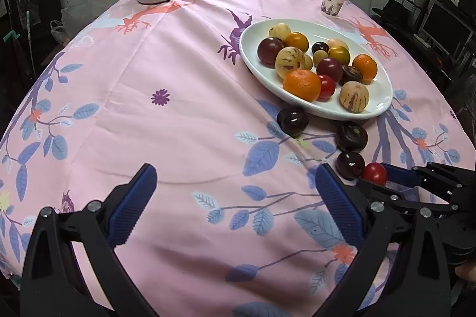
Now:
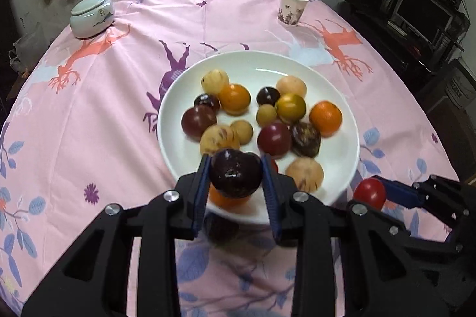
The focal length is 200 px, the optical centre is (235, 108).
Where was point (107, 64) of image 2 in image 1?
[178, 19]
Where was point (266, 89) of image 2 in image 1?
[319, 43]
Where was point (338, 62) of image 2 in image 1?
[370, 44]
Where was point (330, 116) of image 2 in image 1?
[369, 63]
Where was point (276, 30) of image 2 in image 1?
[320, 18]
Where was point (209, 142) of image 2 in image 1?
[287, 53]
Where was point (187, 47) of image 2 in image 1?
[250, 16]
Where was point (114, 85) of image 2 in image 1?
[187, 31]
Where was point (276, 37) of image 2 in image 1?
[320, 21]
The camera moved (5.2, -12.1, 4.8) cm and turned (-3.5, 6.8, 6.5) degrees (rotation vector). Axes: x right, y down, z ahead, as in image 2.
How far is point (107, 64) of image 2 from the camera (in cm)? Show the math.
Same point in image 1: (178, 19)
Lens distortion: too large to triangulate
Depth ≈ 32.4 cm
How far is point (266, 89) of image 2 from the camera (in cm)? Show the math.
Same point in image 1: (319, 43)
Lens distortion: too large to triangulate
Depth ≈ 26.8 cm
